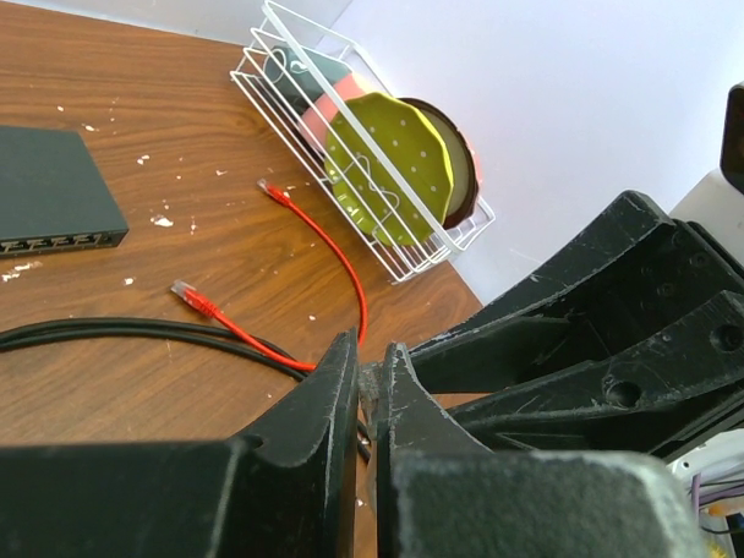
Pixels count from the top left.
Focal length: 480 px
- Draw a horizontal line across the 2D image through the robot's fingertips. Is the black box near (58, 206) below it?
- No.
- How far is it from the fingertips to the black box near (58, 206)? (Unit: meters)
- 0.317 m.
